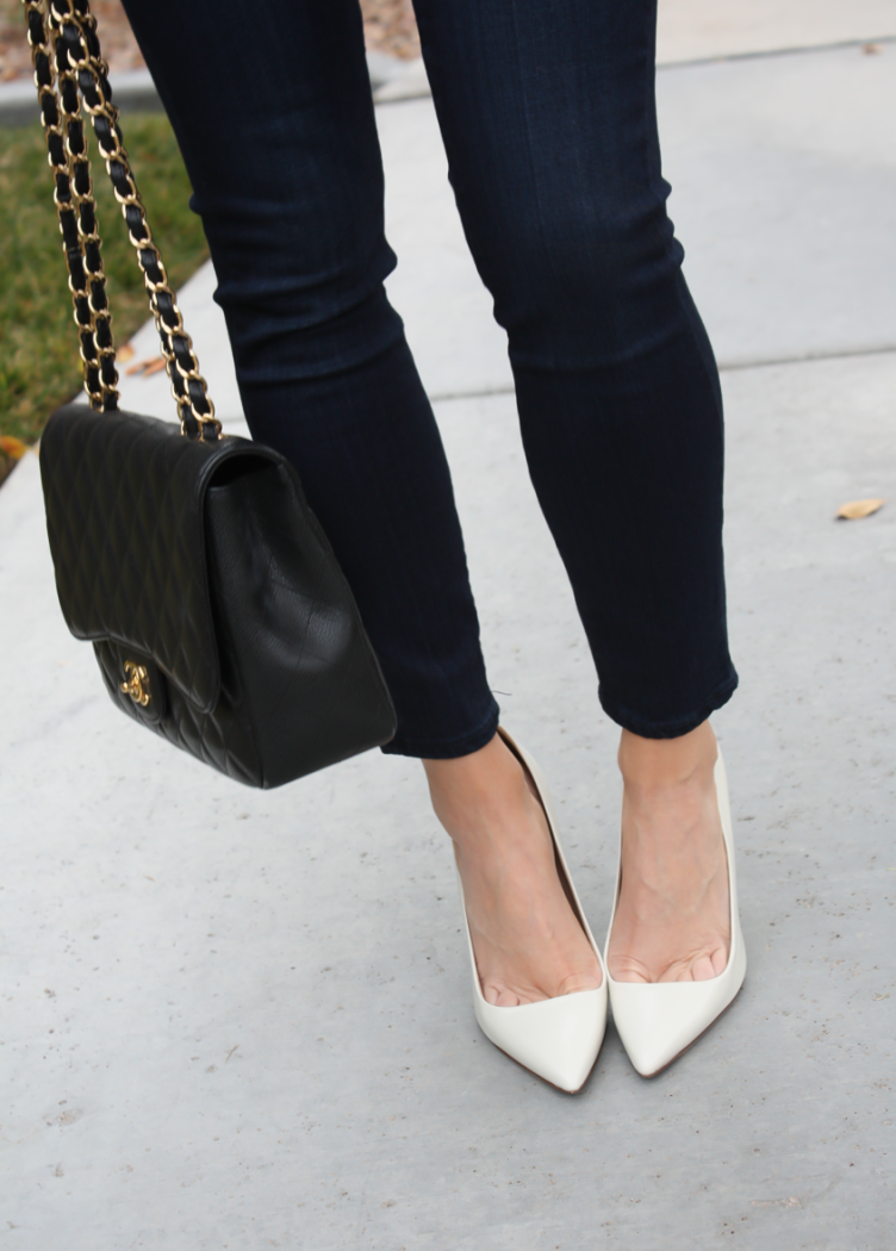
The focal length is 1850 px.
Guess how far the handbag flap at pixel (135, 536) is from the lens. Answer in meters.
Approximately 1.10 m

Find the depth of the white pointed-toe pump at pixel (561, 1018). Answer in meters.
Approximately 1.21 m

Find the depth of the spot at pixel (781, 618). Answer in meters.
Approximately 1.58 m

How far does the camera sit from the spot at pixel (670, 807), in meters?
Approximately 1.23 m

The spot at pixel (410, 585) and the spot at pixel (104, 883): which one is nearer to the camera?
The spot at pixel (410, 585)

